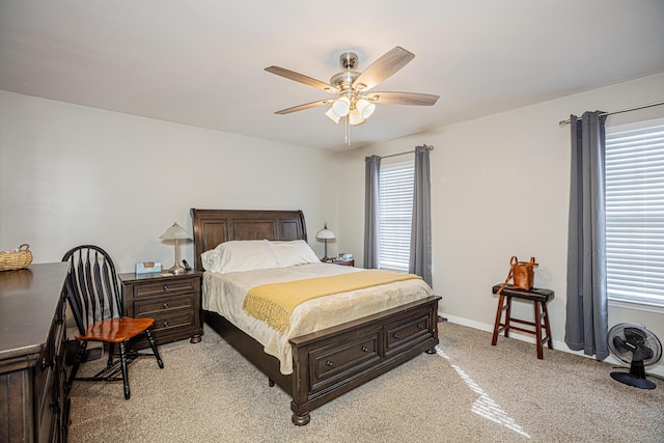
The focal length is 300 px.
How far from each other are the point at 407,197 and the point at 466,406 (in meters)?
2.89

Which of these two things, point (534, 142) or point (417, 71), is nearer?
point (417, 71)

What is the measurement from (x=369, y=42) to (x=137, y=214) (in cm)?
316

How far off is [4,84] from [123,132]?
96 centimetres

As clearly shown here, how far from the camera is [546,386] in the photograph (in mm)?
2461

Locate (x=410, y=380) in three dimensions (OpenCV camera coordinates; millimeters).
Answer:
(663, 1344, 2564)

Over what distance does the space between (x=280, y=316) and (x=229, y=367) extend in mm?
1034

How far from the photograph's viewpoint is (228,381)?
2.56 meters

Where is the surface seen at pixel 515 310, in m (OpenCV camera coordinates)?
(2.11, 1.03, 3.49)

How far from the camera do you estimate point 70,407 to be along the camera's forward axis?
2.14m

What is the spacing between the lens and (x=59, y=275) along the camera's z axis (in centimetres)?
185

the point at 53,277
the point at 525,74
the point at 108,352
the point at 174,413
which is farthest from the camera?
the point at 108,352

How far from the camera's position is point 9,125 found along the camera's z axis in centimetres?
287

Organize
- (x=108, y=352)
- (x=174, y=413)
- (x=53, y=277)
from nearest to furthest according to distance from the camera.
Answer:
(x=53, y=277), (x=174, y=413), (x=108, y=352)

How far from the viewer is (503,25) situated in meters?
1.94

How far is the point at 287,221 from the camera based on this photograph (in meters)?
4.74

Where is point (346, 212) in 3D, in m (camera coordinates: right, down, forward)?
(0.25, -0.17, 5.46)

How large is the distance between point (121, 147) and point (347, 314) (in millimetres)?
3152

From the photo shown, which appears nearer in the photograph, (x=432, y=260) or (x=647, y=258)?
(x=647, y=258)

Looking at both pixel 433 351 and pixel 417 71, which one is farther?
pixel 433 351

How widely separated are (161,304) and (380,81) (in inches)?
120

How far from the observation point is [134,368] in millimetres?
2750

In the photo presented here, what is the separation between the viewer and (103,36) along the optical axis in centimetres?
203
